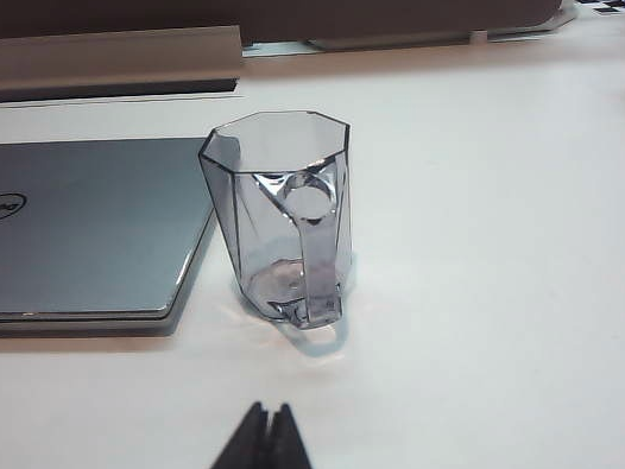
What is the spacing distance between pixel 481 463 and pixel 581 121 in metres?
0.386

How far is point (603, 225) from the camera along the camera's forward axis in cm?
37.1

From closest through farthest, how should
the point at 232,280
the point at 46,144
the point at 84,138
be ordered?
the point at 232,280 → the point at 46,144 → the point at 84,138

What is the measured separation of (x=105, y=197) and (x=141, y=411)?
193 millimetres

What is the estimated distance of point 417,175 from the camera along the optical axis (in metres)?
0.447

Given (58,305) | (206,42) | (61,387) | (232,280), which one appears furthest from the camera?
(206,42)

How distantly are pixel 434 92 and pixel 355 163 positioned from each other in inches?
7.30

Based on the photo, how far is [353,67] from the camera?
68.8cm

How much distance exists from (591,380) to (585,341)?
2.7cm

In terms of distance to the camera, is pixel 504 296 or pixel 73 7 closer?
pixel 504 296

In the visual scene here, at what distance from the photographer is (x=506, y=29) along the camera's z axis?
0.707 m

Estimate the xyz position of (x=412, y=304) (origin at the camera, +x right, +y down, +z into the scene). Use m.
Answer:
(0.059, 0.041, 0.320)

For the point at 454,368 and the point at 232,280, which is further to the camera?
the point at 232,280

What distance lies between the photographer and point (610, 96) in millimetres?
551

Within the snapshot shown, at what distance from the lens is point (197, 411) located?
0.886 feet

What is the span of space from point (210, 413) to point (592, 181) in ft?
1.092

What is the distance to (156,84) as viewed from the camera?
2.244ft

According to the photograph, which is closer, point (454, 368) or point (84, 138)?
point (454, 368)

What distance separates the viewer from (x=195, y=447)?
254 mm

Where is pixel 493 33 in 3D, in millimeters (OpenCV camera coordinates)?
(254, -282, 747)

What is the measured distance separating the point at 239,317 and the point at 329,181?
113mm

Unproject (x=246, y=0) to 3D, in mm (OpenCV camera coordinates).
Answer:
(-85, -302, 690)

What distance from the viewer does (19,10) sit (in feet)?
2.317
